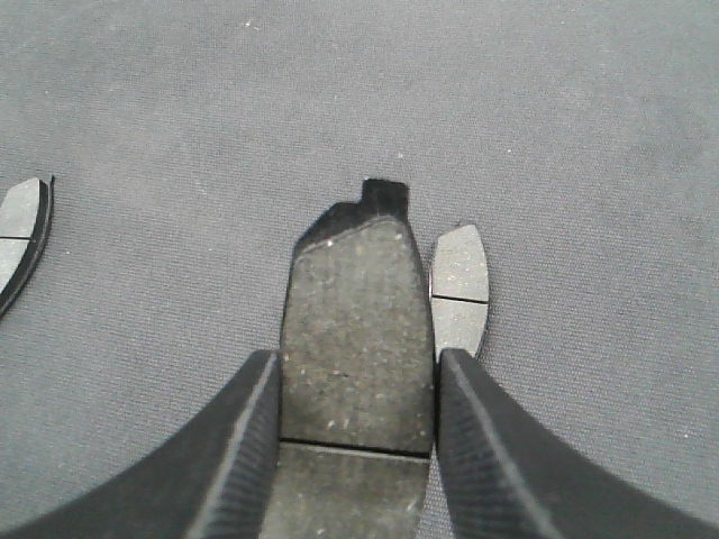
[request] Could you estimate how far the point at (502, 126) is from the camera?
Options: 0.625 m | 0.380 m
[reply] 0.380 m
[request] How far off is the point at (94, 483) from the point at (41, 383)?
Options: 0.075 m | 0.020 m | 0.039 m | 0.145 m
[reply] 0.075 m
[request] Give me the depth of the point at (43, 201).
Options: 1.087 m | 0.394 m | 0.655 m
[reply] 0.394 m
[request] Tell me the distance from the viewpoint to the point at (506, 471).
Options: 0.127 m | 0.074 m
[reply] 0.074 m
[request] The point at (502, 126) from the point at (506, 471), distance?
Options: 0.723 m | 0.334 m
[reply] 0.334 m
